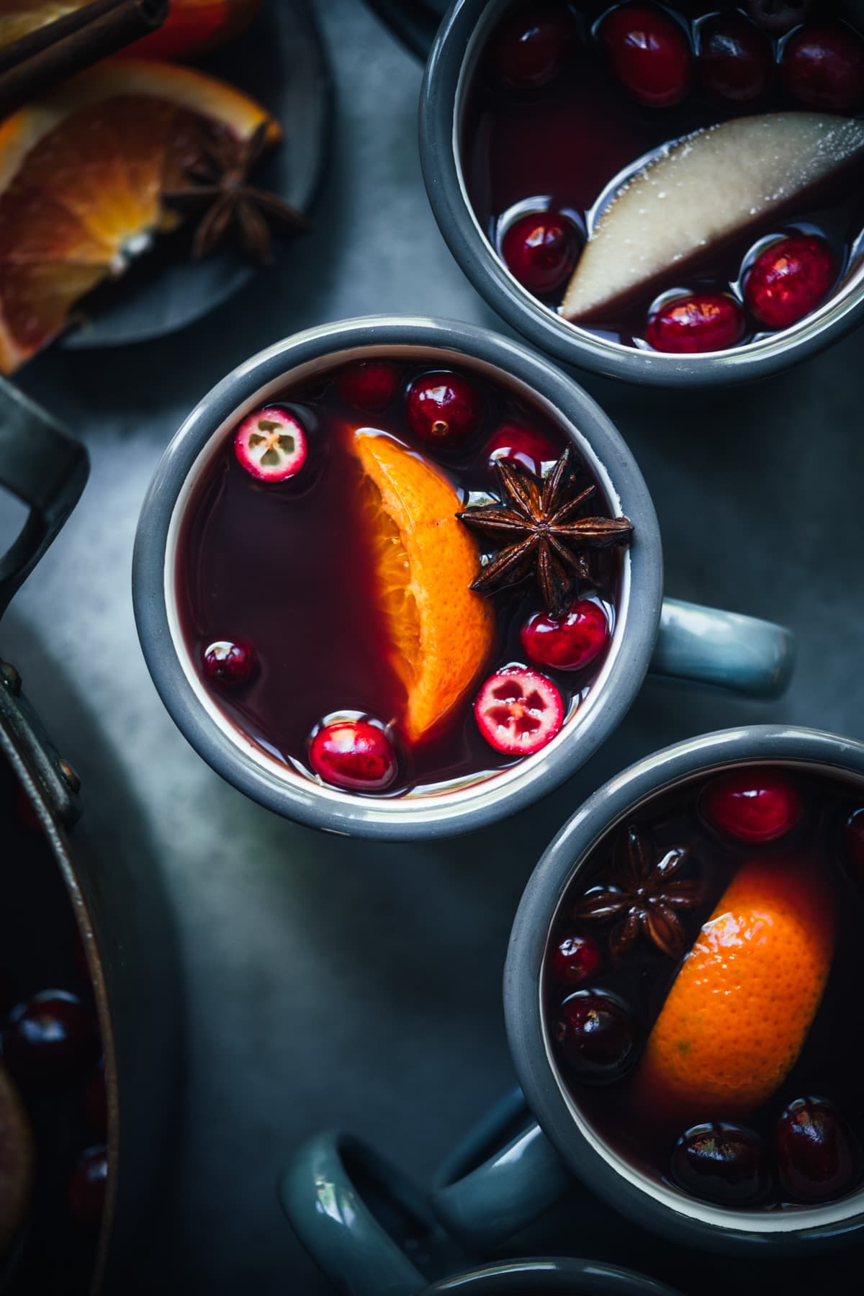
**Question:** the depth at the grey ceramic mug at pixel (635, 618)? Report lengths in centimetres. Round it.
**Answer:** Approximately 27 centimetres.

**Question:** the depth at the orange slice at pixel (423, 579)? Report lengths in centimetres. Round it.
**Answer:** Approximately 28 centimetres.

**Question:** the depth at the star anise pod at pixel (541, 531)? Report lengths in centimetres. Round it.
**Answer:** Approximately 27 centimetres.

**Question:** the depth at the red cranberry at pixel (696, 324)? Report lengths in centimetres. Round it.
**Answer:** Approximately 29 centimetres.

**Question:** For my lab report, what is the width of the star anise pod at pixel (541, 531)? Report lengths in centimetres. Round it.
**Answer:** Approximately 3 centimetres.

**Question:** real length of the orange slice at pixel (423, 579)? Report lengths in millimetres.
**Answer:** Approximately 49 millimetres.

